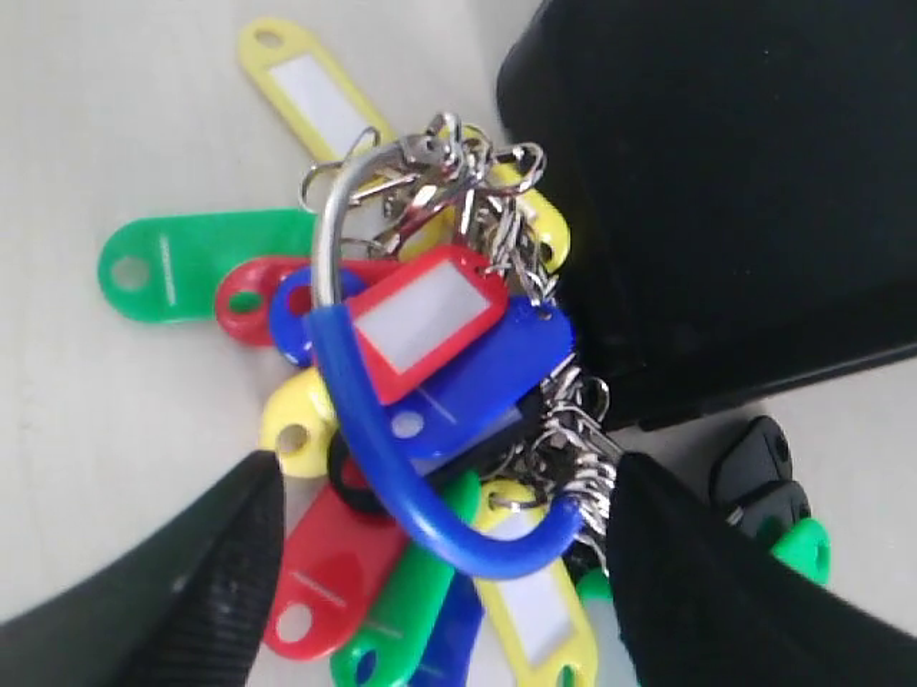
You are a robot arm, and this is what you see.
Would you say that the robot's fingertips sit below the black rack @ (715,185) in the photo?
Yes.
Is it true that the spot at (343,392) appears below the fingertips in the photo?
No.
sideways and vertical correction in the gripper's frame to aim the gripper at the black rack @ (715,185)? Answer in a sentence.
Shift 5.3 centimeters right and 4.7 centimeters up.
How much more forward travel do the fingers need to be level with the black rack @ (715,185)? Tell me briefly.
About 3.9 centimeters, forward only.
